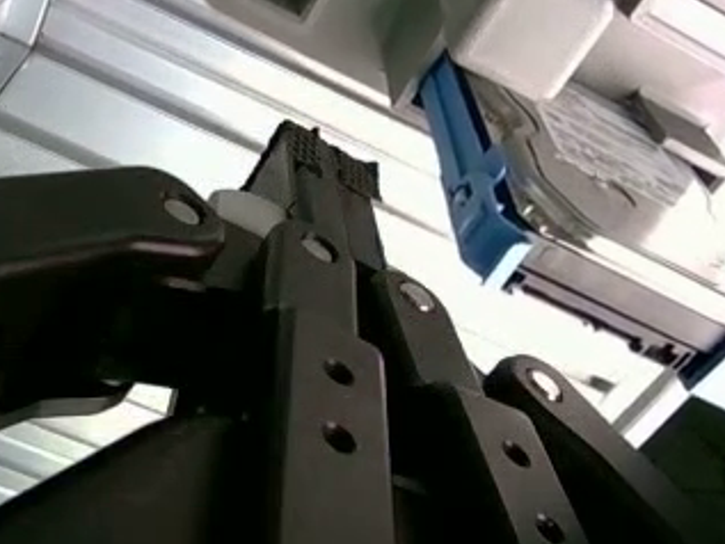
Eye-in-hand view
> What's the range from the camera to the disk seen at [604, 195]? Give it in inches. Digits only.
10.3
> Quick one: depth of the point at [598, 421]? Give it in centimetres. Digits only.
12.0
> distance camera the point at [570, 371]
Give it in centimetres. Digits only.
45.7
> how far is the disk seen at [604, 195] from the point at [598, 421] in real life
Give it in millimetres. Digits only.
153
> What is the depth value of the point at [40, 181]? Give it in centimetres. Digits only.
10.1
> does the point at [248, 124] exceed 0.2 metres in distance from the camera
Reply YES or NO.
YES
